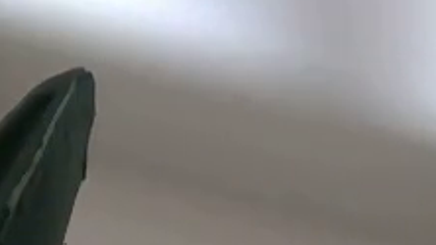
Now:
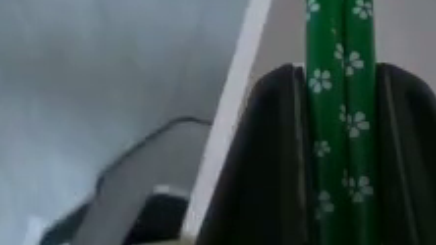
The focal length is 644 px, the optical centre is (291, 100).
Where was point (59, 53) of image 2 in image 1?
out of view
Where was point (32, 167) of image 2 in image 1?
out of view
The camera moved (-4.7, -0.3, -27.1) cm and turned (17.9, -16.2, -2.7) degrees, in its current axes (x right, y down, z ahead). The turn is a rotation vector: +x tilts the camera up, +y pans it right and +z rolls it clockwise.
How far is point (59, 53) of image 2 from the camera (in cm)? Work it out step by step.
In image 1: out of view, so can't triangulate
Estimated depth ≈ 112.2 cm
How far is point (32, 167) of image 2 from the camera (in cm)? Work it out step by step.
In image 1: out of view, so can't triangulate
Estimated depth ≈ 118.4 cm
